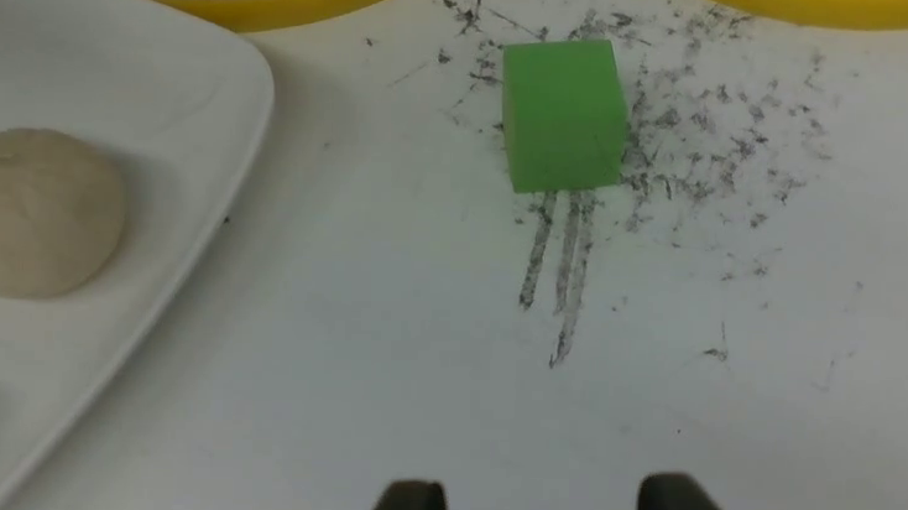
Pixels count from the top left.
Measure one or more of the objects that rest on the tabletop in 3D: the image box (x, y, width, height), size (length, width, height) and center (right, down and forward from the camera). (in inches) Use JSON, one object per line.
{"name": "green block", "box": [502, 41, 125, 152], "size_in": [1.4, 1.3, 1.4], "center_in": [1.3, -1.6, 14.1]}

